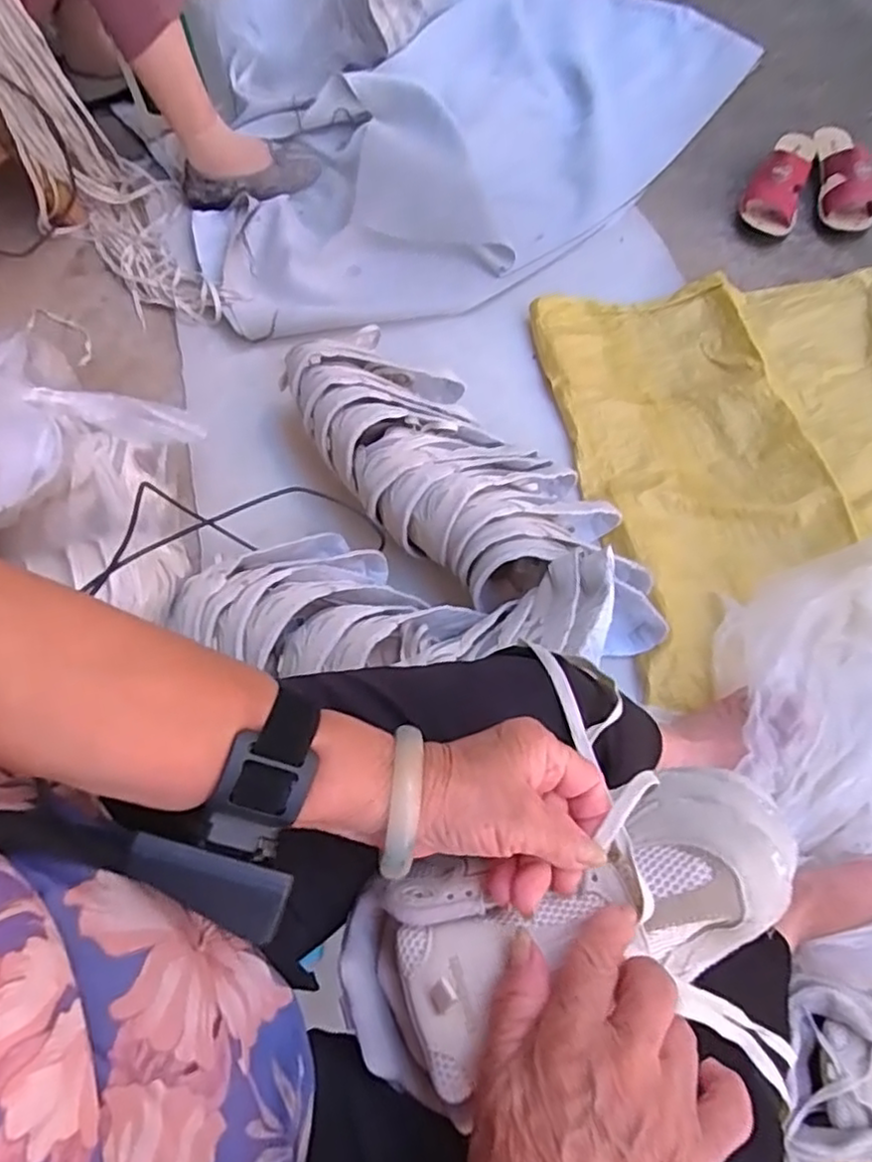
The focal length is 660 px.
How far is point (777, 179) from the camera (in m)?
1.034
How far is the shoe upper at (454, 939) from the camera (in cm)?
33.3
